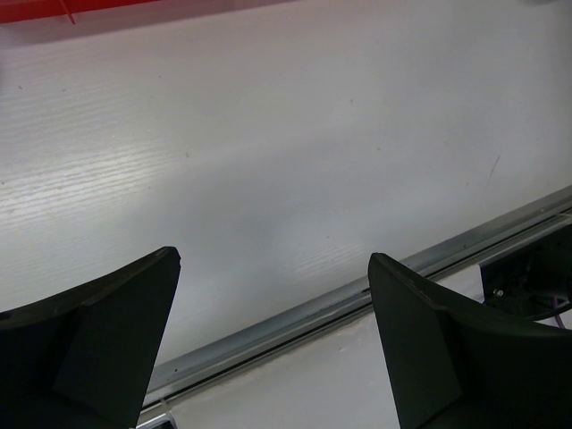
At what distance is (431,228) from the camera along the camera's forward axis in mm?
434

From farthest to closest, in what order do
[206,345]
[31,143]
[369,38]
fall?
[369,38]
[206,345]
[31,143]

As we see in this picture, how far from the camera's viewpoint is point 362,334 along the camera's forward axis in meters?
0.404

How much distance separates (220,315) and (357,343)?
0.533ft

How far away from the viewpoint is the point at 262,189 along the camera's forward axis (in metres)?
0.355

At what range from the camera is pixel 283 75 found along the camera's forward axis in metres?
0.351

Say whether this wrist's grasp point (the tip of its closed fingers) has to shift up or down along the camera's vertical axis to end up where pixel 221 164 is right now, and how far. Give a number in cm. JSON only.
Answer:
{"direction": "up", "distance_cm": 6.8}

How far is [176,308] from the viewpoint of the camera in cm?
33.6

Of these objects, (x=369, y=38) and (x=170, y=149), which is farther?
(x=369, y=38)

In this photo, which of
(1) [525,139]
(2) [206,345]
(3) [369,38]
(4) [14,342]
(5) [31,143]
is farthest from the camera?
(1) [525,139]

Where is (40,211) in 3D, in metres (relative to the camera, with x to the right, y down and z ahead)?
(-0.205, -0.005, 0.290)

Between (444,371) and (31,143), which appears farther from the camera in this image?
(31,143)

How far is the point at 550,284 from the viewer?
1.488ft

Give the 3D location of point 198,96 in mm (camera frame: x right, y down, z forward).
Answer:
(-81, -112, 325)

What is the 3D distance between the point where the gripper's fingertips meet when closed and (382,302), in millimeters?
49

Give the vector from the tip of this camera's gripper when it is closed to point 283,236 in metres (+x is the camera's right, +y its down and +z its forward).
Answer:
(0.004, 0.003, 0.217)

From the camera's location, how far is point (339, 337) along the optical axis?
0.394m

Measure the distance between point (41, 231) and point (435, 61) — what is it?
0.447m

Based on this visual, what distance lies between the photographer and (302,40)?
13.96 inches

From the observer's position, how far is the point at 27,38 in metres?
0.276

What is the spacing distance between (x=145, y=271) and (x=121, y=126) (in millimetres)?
233

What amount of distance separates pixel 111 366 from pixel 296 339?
1.033 feet

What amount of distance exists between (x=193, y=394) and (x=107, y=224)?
0.187 meters

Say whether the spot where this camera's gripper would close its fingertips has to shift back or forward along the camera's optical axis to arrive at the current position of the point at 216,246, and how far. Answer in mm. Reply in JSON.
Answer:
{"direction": "forward", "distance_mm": 194}

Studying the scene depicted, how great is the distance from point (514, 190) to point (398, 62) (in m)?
0.247

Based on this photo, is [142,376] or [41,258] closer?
[142,376]

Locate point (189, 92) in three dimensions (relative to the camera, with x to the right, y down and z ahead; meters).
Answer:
(-0.089, -0.115, 0.322)
